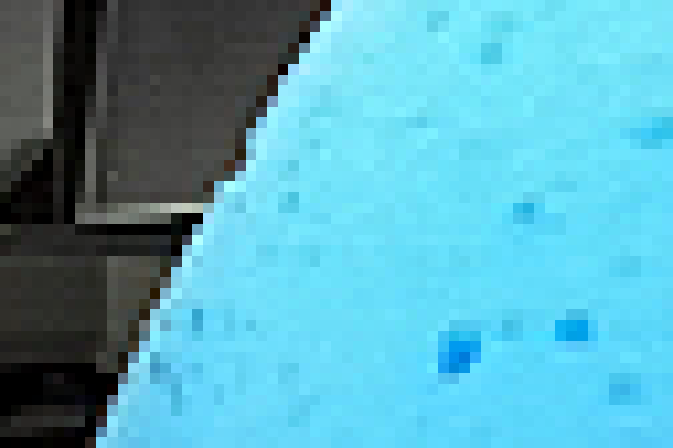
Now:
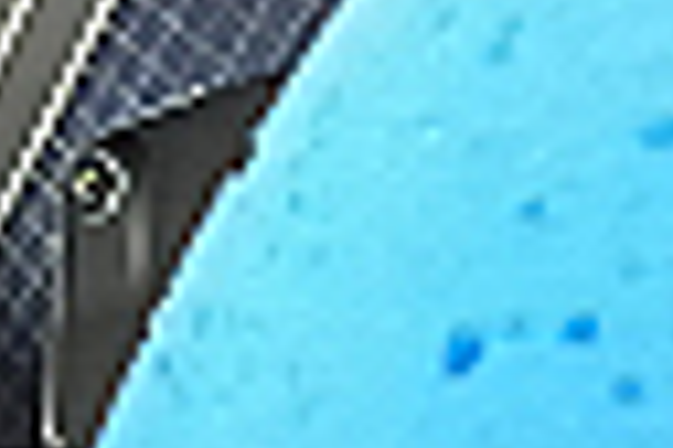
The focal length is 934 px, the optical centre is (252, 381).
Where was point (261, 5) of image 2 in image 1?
out of view
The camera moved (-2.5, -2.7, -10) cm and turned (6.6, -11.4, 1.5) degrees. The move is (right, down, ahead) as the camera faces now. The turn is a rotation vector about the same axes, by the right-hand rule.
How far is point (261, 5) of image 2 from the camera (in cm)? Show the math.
Match in image 1: out of view, so can't triangulate
Depth ≈ 101.1 cm
